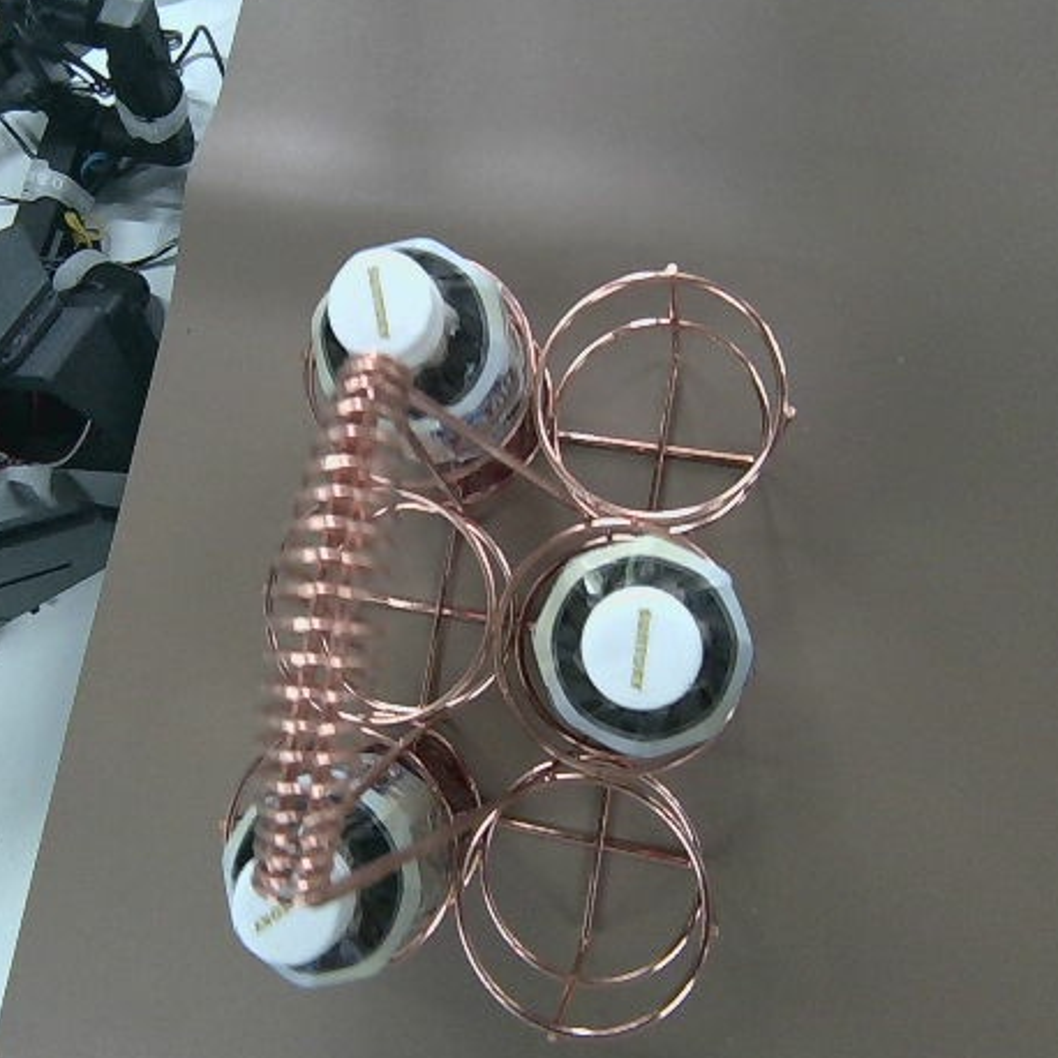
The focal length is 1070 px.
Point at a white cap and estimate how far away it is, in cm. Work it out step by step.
Location: (641, 636)
Opposite edges: (606, 601), (678, 697)
Size in pixels = sqrt((678 - 606)^2 + (697 - 601)^2) = 120 px
True size: about 2.9 cm
Distance = focal length * true size / size in pixels = 1070 * 2.9 / 120 = 25.9 cm
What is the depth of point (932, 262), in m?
0.469
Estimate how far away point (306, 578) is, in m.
0.252
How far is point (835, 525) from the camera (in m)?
0.467
